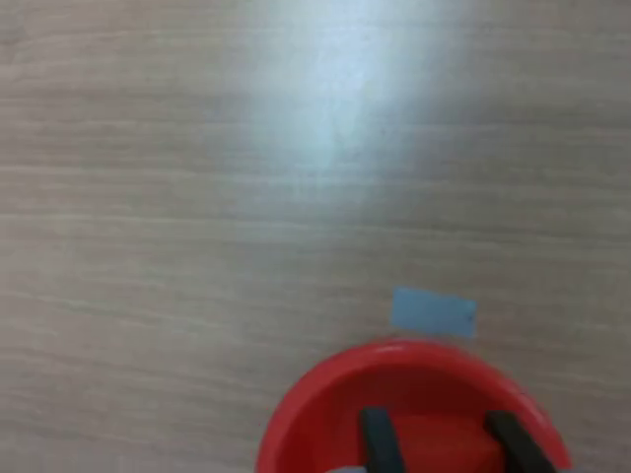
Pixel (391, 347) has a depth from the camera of 182 millimeters.
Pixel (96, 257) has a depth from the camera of 277 millimeters.
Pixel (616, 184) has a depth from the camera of 240 millimeters.
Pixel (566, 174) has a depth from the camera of 243 millimeters.
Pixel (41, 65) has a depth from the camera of 281 millimeters.
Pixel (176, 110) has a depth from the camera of 270 millimeters.
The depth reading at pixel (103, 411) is 277 millimeters.
